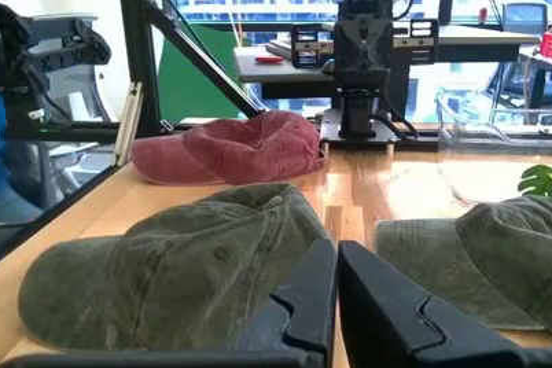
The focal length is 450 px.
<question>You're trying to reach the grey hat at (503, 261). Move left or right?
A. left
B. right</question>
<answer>B. right</answer>
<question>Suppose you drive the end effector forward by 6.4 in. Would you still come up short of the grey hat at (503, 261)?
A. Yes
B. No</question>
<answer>A. Yes</answer>
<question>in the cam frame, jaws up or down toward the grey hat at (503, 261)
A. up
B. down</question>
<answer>B. down</answer>
